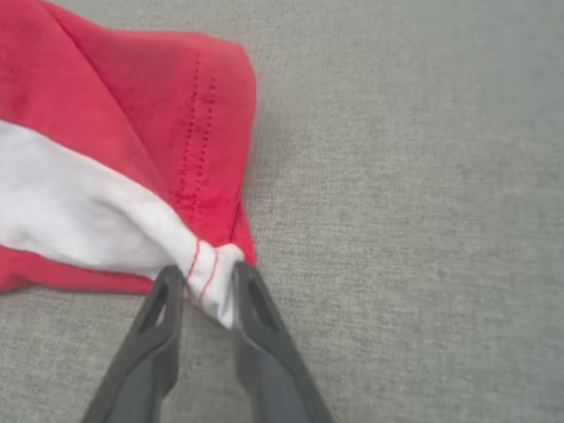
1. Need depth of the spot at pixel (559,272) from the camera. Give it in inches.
Approximately 4.7in.
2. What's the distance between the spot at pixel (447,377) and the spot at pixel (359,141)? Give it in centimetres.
Looks like 8.4cm.
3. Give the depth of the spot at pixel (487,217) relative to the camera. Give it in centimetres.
The spot at pixel (487,217) sits about 13.3cm away.
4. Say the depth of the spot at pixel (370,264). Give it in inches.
4.9in from the camera.
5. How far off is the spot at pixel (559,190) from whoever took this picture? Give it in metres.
I'd estimate 0.137m.
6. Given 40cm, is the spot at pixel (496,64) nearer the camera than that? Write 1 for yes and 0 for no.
1
